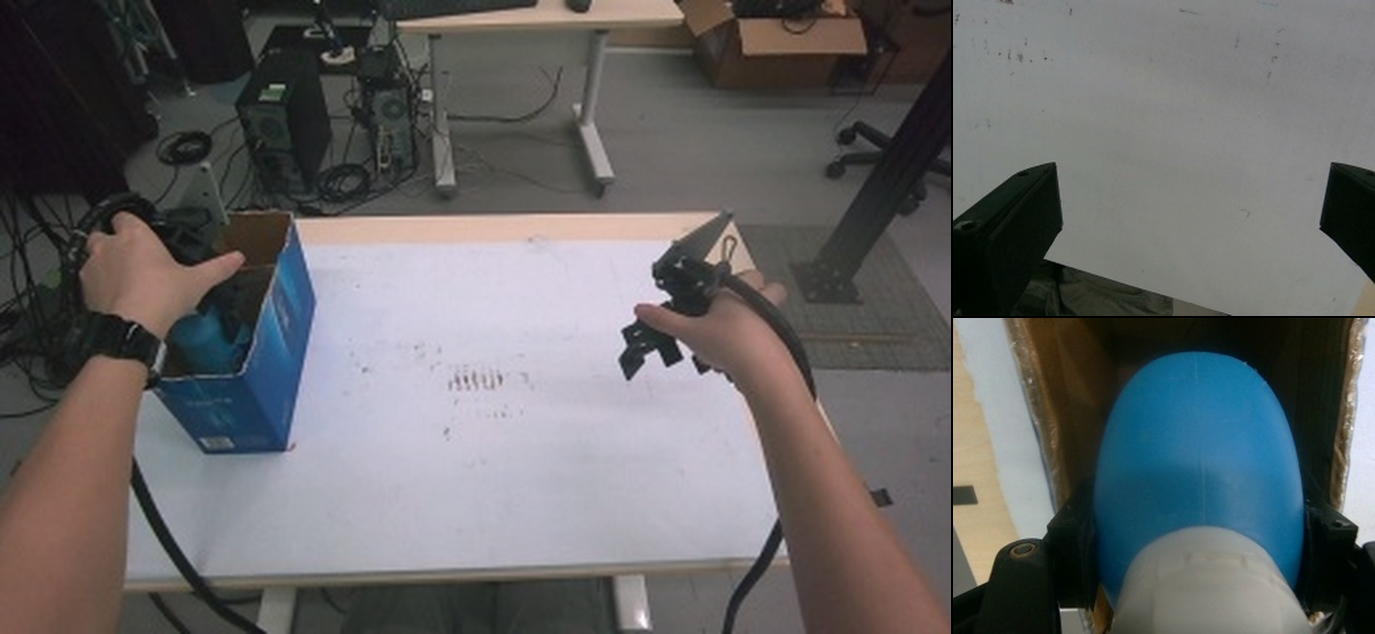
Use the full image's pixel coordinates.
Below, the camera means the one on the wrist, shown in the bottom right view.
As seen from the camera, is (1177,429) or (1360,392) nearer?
(1177,429)

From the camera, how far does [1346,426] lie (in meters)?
0.089

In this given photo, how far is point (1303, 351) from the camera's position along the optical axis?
107 mm

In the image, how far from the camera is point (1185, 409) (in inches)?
3.02

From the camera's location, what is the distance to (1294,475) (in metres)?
0.080

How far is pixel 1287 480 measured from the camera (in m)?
0.078

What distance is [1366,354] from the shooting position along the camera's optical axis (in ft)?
0.757

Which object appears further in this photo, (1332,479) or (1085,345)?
(1085,345)

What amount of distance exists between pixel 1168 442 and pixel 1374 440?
0.259 metres

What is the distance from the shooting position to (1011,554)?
67mm

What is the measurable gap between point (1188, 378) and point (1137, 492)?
3.5 centimetres

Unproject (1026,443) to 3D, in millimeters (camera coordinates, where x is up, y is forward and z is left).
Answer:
(31, 270, 132)

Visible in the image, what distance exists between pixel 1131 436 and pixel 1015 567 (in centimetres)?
4.2

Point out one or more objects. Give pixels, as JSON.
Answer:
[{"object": "pale grey cap", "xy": [1205, 588]}]

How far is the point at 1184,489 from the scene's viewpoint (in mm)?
71

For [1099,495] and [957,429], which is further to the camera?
[957,429]

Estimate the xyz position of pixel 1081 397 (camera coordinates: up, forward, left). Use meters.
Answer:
(0.036, 0.130, 0.038)

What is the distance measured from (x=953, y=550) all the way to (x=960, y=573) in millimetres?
113
